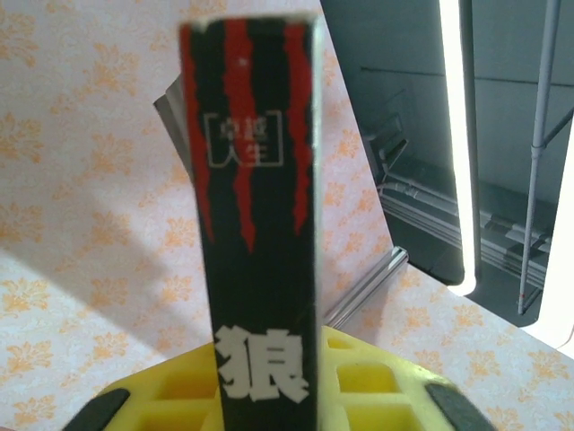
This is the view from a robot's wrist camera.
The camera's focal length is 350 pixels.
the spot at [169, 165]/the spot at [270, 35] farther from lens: the spot at [169, 165]
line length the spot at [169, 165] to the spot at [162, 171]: 0.4 inches
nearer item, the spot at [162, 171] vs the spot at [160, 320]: the spot at [162, 171]
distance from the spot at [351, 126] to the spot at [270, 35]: 22.8 inches
